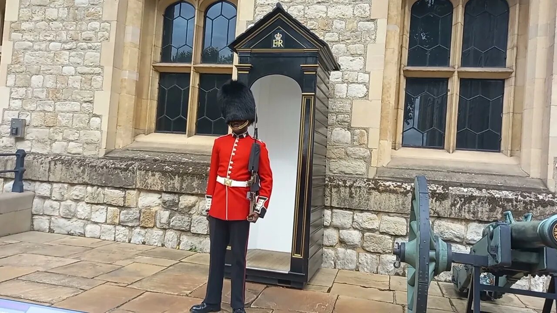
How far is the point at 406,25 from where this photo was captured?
178 inches

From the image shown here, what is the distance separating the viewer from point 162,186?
4.77 metres

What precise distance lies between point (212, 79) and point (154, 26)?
1.09m

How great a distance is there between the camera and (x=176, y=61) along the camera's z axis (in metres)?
5.37

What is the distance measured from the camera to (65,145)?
17.1 feet

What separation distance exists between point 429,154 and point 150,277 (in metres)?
3.02

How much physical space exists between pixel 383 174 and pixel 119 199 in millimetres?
3051

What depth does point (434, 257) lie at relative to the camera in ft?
8.09

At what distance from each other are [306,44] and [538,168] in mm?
2557

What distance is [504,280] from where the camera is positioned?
10.2 ft

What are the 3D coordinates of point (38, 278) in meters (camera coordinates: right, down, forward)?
(-1.99, 1.01, 3.46)

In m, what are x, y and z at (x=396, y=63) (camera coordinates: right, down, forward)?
(1.24, -0.98, 4.40)

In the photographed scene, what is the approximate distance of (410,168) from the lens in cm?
427

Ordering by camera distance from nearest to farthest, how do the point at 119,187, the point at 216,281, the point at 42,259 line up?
the point at 216,281 < the point at 42,259 < the point at 119,187

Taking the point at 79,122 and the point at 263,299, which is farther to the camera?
the point at 79,122

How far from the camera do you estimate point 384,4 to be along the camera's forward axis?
431cm

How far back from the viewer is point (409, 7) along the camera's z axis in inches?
180

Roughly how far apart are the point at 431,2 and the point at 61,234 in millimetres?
5121

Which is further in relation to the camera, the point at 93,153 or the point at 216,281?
the point at 93,153

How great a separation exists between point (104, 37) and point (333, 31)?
282 cm

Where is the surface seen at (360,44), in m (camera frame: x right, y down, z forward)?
(0.86, -1.18, 4.36)

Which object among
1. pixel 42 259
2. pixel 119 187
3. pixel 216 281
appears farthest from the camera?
pixel 119 187
